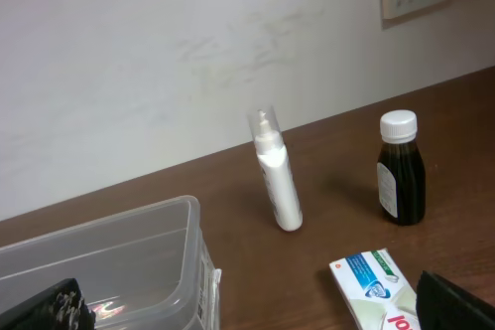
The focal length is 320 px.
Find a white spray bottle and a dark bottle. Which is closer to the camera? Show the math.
White spray bottle: at (264, 125), depth ≈ 33.0 cm
Dark bottle: at (401, 165), depth ≈ 29.9 cm
Comparison: 29.9 < 33.0
Answer: dark bottle
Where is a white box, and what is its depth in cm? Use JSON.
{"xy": [376, 291], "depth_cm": 24.2}
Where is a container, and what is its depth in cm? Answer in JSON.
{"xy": [134, 256], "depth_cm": 33.7}
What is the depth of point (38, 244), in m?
0.321
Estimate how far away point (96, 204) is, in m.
0.594
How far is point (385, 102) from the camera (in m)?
0.604
